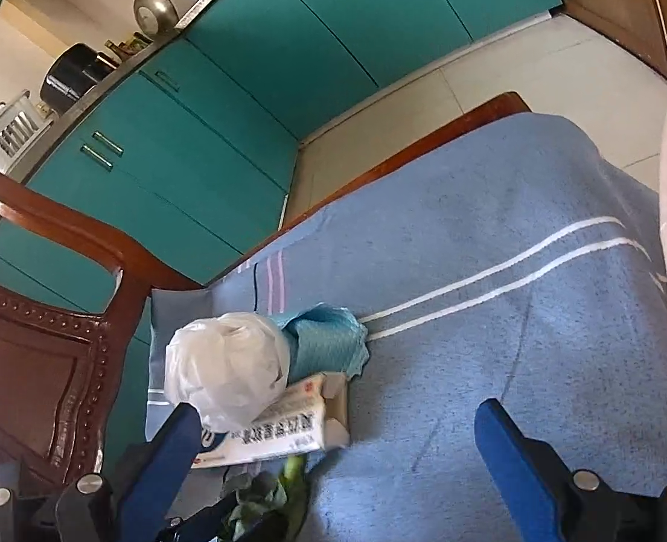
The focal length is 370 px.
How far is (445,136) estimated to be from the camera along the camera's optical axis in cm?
26.5

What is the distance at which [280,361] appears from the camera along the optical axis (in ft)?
0.62

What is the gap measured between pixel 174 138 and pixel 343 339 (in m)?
0.99

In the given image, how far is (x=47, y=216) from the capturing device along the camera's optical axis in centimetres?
32.0

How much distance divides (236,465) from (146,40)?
1793mm

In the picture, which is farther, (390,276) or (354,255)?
(354,255)

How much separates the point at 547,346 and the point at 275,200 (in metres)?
1.19

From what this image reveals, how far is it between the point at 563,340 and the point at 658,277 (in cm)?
5.5

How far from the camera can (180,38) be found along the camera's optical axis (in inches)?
44.27

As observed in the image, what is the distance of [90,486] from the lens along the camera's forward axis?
61mm

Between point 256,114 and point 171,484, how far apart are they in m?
1.45

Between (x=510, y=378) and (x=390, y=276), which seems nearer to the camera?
(x=510, y=378)

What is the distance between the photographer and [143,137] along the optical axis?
86.8 cm

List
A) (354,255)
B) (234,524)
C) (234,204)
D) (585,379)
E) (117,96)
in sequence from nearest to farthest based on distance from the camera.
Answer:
1. (585,379)
2. (234,524)
3. (354,255)
4. (117,96)
5. (234,204)

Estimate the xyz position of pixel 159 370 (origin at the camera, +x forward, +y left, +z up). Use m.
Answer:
(0.372, 0.196, -0.108)

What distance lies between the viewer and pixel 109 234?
36.9 centimetres

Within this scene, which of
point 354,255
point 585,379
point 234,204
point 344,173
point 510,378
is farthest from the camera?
point 344,173

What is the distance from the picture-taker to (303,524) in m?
0.17

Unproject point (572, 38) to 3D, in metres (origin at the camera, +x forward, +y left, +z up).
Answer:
(0.863, -0.779, 0.802)

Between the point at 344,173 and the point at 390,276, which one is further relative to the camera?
the point at 344,173

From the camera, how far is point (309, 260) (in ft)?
0.92

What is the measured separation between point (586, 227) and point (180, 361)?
0.695 ft

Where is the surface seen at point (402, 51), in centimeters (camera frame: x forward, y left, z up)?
(119.9, -24.9, 82.8)
